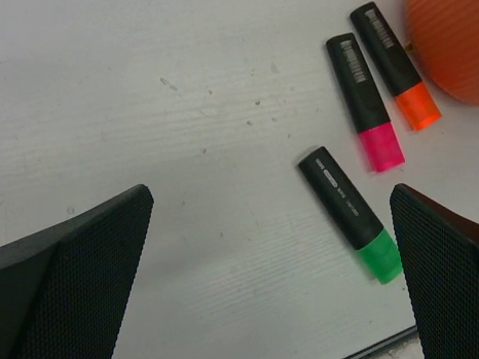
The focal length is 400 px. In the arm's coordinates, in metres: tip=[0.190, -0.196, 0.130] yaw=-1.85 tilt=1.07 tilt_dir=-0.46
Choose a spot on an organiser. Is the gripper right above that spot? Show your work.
Organiser: at (456, 33)
Where the gripper would land: (215, 222)
Error right in the picture ≈ 0.141 m
Error up in the picture ≈ 0.121 m
Picture right, in the arm's axes = (cos(yaw), sin(yaw)) = (cos(-1.85), sin(-1.85)) = (-0.276, -0.961)
Picture up, in the arm's axes = (-sin(yaw), cos(yaw)) = (0.961, -0.276)
Move = error right · picture right + error up · picture up = 0.141 · (-0.276, -0.961) + 0.121 · (0.961, -0.276) = (0.077, -0.169) m
Goal = tip + move = (0.190, -0.196) + (0.077, -0.169) = (0.267, -0.365) m
Distance to move = √(0.077² + (-0.169)²) = 0.186 m
Lined up (within 0.02 m)? 0.186 ≥ 0.02, so no
